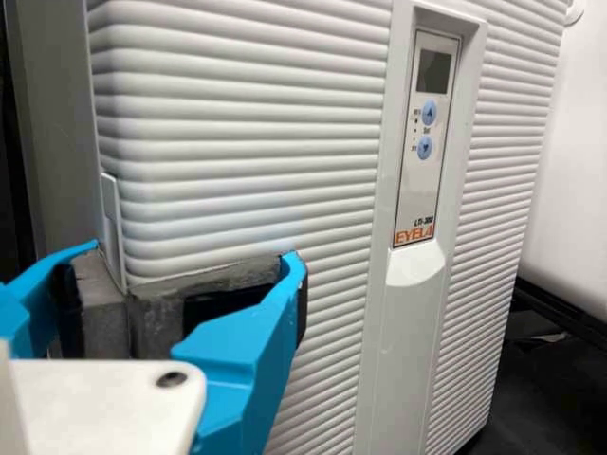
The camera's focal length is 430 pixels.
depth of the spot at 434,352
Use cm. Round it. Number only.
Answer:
30
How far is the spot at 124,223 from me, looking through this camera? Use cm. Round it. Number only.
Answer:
16
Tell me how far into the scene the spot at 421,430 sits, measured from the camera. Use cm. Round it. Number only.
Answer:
32
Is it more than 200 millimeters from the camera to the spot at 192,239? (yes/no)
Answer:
no
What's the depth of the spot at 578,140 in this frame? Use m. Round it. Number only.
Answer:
0.35
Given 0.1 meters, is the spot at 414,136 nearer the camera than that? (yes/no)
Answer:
no
